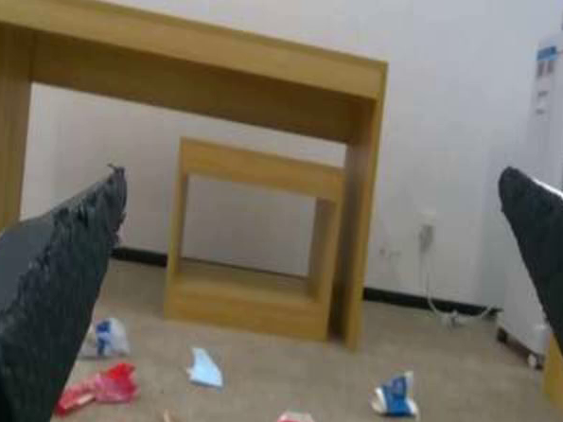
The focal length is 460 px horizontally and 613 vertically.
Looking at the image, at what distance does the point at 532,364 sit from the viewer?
1772 millimetres

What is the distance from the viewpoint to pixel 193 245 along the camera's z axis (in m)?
2.099

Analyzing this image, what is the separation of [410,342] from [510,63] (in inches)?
47.42

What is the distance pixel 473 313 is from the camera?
2.296m

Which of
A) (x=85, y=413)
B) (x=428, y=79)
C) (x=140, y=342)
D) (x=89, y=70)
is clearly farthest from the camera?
(x=428, y=79)

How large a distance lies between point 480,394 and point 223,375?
2.704ft

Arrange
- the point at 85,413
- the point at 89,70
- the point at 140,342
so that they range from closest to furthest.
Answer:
the point at 85,413 → the point at 140,342 → the point at 89,70

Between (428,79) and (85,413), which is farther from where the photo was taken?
(428,79)

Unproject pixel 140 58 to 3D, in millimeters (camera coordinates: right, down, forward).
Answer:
(-547, -444, 1741)

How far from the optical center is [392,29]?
2.137 metres

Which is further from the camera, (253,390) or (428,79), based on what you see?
(428,79)

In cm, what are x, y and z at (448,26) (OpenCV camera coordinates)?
(79.9, -66.8, 216.8)

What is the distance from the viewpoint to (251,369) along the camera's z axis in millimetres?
1321

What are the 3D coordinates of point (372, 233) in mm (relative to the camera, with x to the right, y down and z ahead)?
(438, 80, 2222)

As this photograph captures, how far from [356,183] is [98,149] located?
46.24 inches

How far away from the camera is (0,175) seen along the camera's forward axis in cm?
159.1

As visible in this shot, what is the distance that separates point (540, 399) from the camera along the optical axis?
151.3cm

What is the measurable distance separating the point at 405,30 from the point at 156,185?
50.75 inches

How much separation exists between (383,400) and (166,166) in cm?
130.1

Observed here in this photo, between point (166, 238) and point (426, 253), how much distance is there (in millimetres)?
1257

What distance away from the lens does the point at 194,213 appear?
2.094m

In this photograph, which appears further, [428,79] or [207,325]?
[428,79]

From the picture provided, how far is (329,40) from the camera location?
6.907 ft
